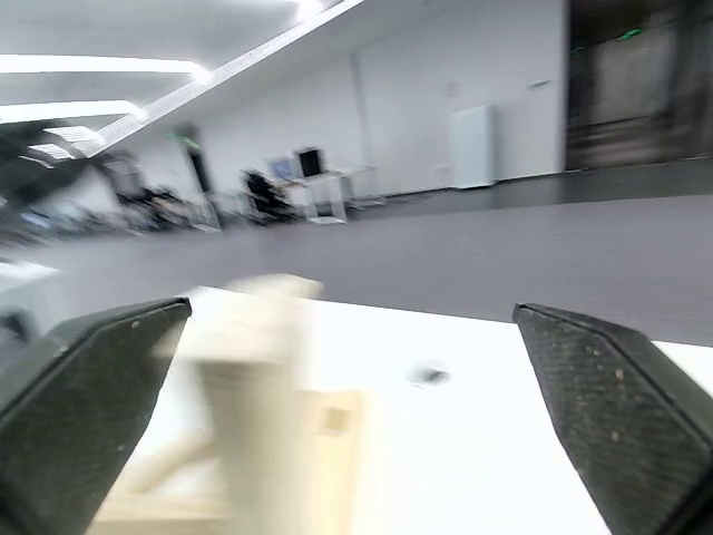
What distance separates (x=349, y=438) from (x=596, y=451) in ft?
0.90

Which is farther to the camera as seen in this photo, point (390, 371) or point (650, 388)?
point (390, 371)

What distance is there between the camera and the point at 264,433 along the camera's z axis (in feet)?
0.57

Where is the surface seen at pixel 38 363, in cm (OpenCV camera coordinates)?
(-6.0, 1.5, 6.3)

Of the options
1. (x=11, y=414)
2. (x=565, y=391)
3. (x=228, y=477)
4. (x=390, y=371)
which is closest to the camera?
(x=11, y=414)

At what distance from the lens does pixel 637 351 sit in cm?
6.7

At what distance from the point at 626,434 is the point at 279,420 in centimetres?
15.0

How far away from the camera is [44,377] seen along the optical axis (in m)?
0.06

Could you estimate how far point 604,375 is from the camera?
2.75 inches

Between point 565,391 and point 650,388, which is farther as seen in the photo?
point 565,391

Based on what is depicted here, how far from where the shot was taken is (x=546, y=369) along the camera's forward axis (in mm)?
89

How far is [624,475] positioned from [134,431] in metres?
0.11

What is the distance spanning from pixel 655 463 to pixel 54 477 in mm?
110

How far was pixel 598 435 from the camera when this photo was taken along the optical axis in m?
0.07

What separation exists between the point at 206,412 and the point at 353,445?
0.19 m

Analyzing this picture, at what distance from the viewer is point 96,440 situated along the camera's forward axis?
7.1 centimetres

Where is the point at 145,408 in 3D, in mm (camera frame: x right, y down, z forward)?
(-53, 31, 85)

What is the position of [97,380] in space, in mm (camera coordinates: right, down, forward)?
(-55, 20, 72)

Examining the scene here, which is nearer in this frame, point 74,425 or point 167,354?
point 74,425

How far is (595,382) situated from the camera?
0.07 metres

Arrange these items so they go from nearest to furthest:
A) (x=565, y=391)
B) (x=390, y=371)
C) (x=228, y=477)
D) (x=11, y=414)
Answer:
(x=11, y=414) → (x=565, y=391) → (x=228, y=477) → (x=390, y=371)

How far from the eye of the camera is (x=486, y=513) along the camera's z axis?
0.802ft

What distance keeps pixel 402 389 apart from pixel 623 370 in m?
0.33
